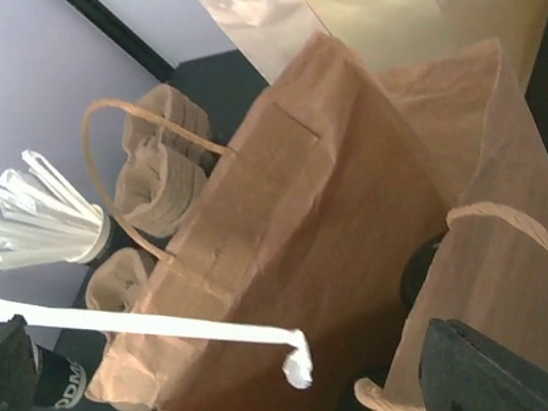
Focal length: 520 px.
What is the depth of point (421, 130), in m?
0.302
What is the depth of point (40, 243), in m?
0.704
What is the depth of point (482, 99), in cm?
26.4
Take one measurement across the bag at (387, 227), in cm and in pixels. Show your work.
Actual span ≈ 28.0 cm
Endpoints: (99, 371), (545, 149)
Span in pixels = √((545 − 99)² + (371 − 149)²) = 498 px
